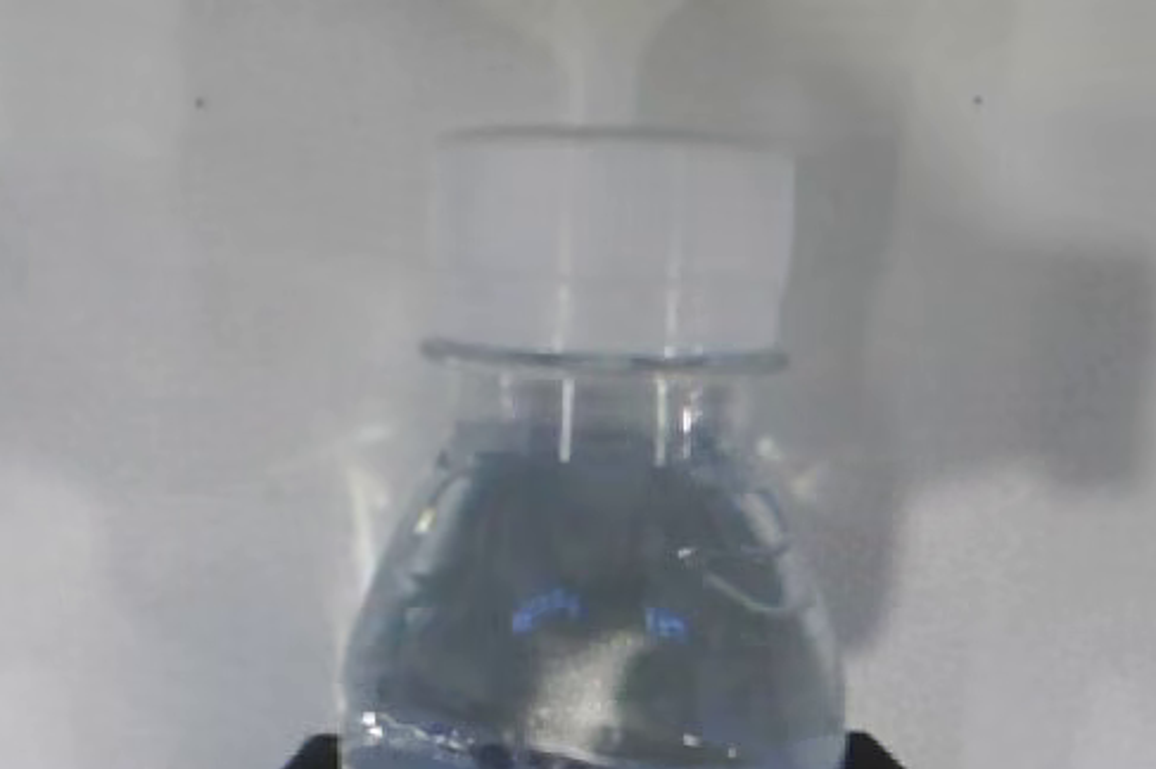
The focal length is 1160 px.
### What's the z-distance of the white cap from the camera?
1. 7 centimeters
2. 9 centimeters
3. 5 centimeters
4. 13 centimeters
4. 13 centimeters

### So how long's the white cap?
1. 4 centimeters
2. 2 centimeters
1. 4 centimeters

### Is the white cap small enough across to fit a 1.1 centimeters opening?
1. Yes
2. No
2. No

